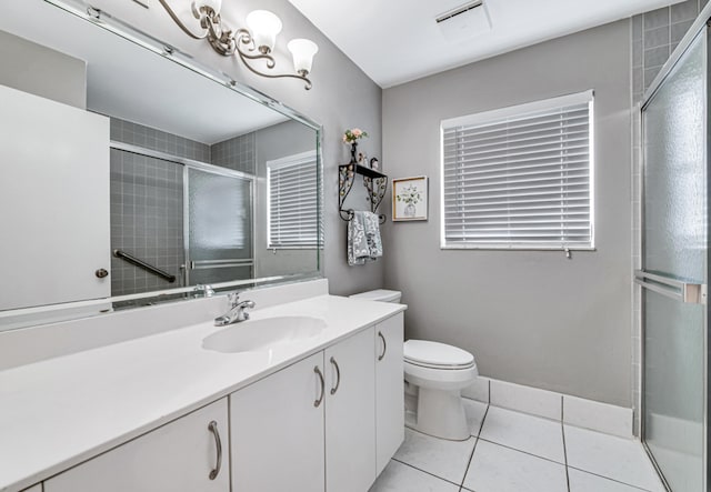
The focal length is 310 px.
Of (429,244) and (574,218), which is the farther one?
(429,244)

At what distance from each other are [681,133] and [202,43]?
1.95 m

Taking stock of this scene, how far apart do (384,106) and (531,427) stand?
2432mm

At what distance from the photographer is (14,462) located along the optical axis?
44 centimetres

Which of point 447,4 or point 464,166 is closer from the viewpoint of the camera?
point 447,4

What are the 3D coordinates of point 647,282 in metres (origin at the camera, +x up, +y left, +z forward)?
(-0.19, -1.48, 1.58)

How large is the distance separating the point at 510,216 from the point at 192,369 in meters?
1.97

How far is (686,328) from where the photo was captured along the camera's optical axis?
47.9 inches

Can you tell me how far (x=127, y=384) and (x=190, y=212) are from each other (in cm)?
67

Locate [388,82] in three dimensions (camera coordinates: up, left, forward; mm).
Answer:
(1273, -255, 2422)

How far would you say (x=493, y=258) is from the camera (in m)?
2.08

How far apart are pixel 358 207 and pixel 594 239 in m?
1.44

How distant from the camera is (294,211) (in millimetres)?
1693

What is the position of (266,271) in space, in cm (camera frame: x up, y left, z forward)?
(-12, 44, 152)

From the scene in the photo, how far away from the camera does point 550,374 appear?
1.92 meters

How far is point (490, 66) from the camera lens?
2.08m

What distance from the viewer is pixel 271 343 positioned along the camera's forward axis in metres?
1.30

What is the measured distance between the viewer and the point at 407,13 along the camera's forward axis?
5.55ft

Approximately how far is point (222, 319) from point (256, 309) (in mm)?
238

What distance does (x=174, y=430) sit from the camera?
603 millimetres

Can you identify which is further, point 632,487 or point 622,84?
point 622,84
